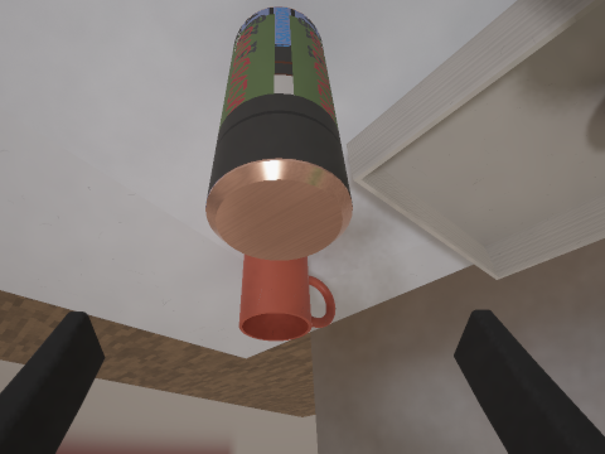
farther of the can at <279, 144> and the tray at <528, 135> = The tray
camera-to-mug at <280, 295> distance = 306 mm
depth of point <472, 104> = 240 mm
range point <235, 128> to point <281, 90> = 24 mm
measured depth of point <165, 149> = 256 mm
